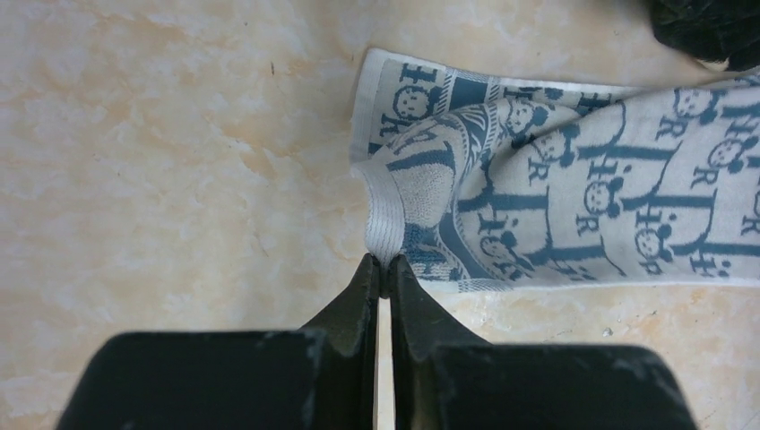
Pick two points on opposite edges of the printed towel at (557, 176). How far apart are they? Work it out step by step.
Actual size ~ 15.3 cm
Edge pixels: (550, 287), (564, 83)
Apparent size = sqrt((564 - 550)**2 + (287 - 83)**2) = 204 px
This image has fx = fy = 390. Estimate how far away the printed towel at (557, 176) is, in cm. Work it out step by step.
Depth = focal length * actual size / apparent size = 390 * 15.3 / 204 = 29.2 cm
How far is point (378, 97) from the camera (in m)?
0.276
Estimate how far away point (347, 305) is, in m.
0.095
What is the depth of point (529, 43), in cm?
28.3
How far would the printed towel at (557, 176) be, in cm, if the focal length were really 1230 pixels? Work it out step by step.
Depth = focal length * actual size / apparent size = 1230 * 15.3 / 204 = 92.2 cm
